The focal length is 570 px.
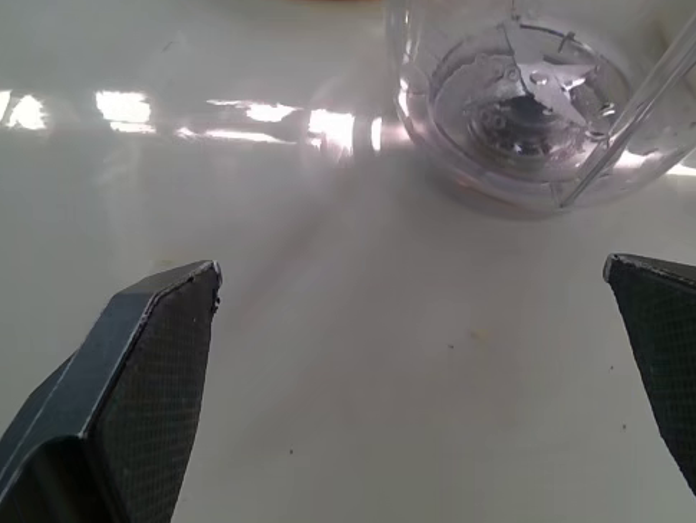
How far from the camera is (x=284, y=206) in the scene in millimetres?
213

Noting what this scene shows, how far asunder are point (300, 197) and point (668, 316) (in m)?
0.148

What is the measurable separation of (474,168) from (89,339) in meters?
0.171

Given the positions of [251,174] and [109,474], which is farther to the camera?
[251,174]

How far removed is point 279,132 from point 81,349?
0.570ft

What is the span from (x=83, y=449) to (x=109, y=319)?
0.062 ft

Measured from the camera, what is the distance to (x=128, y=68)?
0.241m

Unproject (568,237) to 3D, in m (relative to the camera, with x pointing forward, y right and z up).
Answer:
(0.206, 0.080, 0.009)

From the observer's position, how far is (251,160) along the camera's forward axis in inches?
8.74

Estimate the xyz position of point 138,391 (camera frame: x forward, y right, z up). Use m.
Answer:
(0.067, -0.025, -0.016)

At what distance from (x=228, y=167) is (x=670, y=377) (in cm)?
17.3

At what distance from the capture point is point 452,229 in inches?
8.23

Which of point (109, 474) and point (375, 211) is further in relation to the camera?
point (375, 211)

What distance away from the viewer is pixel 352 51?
251 millimetres

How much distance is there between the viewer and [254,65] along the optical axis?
0.803 ft

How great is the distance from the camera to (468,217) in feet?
0.691

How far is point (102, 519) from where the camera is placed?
6.3 cm

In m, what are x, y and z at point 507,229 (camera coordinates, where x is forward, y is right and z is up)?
(0.208, 0.058, 0.012)

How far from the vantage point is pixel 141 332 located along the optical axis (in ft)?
0.231

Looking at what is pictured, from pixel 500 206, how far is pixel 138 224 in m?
0.135

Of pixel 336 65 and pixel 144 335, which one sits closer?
pixel 144 335
